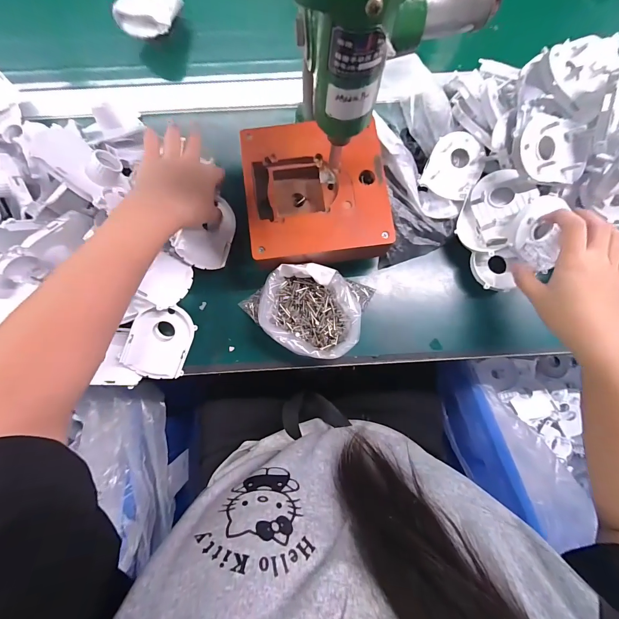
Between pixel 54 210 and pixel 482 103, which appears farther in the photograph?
pixel 482 103

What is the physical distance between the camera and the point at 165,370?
14.56 inches

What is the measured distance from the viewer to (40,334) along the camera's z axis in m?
0.226

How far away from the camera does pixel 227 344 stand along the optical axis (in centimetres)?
39.1

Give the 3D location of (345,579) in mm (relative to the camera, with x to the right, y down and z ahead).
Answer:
(24, 179, 212)

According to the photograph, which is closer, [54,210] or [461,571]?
[461,571]

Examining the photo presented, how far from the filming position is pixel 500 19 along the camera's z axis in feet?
2.476

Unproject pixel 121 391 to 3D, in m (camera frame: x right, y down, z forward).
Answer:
(-0.280, 0.122, 0.474)

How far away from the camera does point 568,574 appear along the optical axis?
0.679 feet

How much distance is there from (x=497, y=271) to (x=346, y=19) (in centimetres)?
32.0

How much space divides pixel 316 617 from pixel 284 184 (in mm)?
389

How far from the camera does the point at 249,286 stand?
39.7 cm

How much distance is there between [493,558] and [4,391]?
0.342m

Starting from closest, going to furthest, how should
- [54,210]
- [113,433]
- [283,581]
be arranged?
[283,581] < [54,210] < [113,433]

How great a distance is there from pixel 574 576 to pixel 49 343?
15.17 inches

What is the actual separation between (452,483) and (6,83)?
26.15 inches

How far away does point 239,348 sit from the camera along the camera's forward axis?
390 mm

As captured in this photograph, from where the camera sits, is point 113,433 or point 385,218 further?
point 113,433

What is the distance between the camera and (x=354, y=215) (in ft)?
1.113

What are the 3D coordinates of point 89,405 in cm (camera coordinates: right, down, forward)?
(-31.0, 13.6, 45.1)

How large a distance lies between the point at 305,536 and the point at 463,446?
44.8 centimetres

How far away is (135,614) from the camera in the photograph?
0.176 meters

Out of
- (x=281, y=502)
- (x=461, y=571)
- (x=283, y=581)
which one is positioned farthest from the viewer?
(x=281, y=502)
